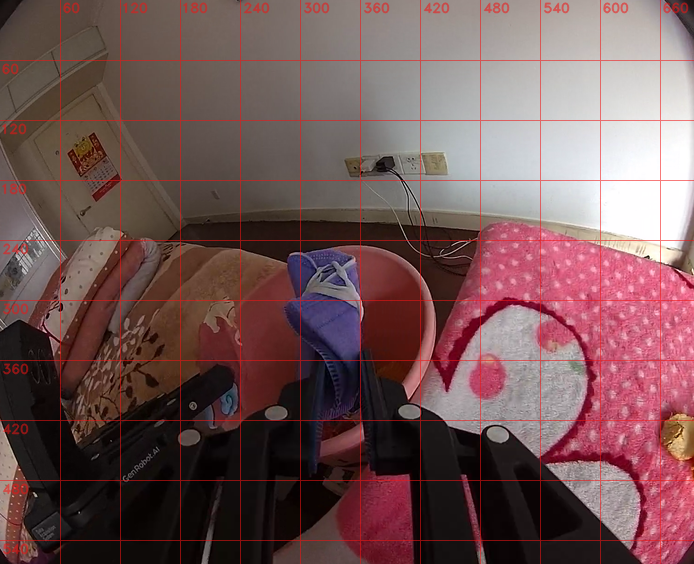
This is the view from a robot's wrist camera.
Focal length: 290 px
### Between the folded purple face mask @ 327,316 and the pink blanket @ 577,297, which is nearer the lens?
The folded purple face mask is in front.

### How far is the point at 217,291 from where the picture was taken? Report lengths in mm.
367 mm, roughly.

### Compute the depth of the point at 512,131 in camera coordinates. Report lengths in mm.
Depth: 664 mm.

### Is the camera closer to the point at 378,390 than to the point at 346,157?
Yes.

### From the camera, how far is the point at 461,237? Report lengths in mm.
Roughly 1026 mm.

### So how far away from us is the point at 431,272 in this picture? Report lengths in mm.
The point at 431,272 sits about 977 mm away.

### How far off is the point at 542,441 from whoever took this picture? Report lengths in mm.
Somewhere near 132 mm.

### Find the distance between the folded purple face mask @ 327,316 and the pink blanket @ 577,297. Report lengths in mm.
roughly 215 mm

